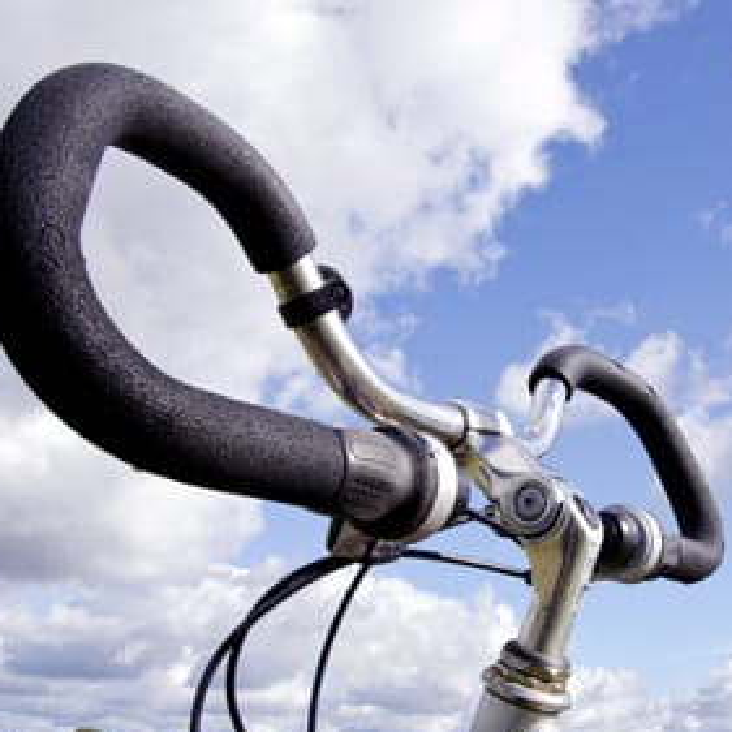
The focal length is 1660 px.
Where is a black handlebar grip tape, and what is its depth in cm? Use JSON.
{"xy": [74, 311], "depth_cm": 63.3}
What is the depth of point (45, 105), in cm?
66.2
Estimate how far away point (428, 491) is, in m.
0.74
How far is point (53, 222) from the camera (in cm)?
63.7
